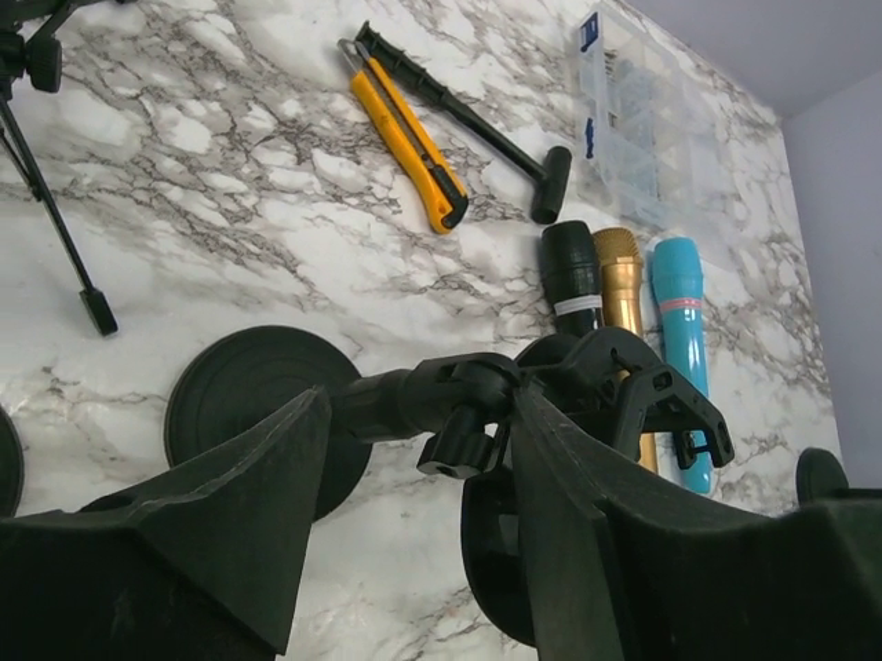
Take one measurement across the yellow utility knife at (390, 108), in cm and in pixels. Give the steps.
Physical size ≈ 14.4 cm
Opposite edges: (350, 40), (457, 223)
Size in pixels = √((457 − 350)² + (223 − 40)²) = 212 px
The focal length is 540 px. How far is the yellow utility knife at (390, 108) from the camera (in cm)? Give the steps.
Distance = focal length × physical size / size in pixels = 540 × 14.4 / 212 = 36.7 cm
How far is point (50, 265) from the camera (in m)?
0.250
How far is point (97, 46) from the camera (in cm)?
28.2
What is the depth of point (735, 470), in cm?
55.0
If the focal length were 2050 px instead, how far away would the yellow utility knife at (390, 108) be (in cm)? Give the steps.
Distance = focal length × physical size / size in pixels = 2050 × 14.4 / 212 = 139.2 cm
